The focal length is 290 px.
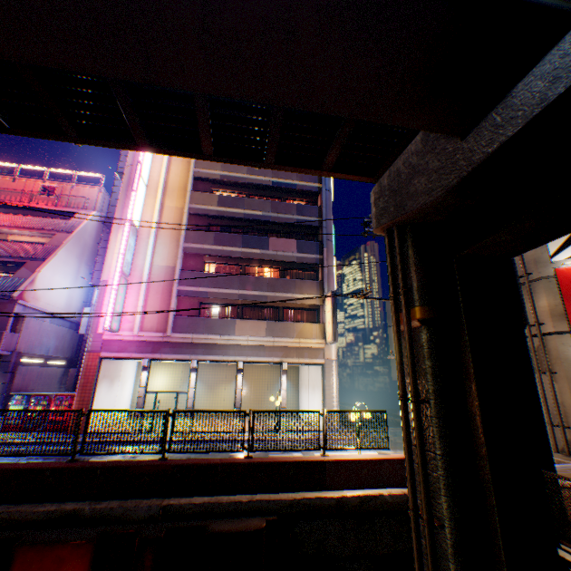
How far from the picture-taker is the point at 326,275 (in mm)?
21282

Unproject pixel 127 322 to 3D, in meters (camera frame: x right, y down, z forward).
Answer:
(-9.98, 2.32, 18.31)

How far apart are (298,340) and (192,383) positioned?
7265 mm

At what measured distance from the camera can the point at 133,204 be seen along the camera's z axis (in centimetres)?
1893

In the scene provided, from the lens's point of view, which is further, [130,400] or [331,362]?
[130,400]

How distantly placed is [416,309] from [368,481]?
5197 millimetres

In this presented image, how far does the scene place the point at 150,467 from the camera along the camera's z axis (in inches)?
298

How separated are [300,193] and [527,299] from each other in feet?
56.5

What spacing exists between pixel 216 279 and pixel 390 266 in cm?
1371

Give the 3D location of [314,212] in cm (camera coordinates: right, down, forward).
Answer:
(226, -575, 2288)

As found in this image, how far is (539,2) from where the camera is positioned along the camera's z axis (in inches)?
145

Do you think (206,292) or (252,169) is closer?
(206,292)

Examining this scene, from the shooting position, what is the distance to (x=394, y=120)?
540 centimetres

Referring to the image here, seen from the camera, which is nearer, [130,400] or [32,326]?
[32,326]

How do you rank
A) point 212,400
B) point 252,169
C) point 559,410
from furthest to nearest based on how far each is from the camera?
point 212,400 > point 252,169 > point 559,410

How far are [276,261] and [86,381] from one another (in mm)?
14406

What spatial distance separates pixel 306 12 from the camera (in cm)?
383

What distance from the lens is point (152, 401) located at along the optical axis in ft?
78.2

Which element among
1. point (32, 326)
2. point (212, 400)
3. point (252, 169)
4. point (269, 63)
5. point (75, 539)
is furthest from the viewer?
point (212, 400)

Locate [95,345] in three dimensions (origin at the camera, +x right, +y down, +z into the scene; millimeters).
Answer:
(-11512, 3655, 17587)

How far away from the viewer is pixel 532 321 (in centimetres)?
1580

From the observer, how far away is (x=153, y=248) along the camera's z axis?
784 inches

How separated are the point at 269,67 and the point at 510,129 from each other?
3964 mm
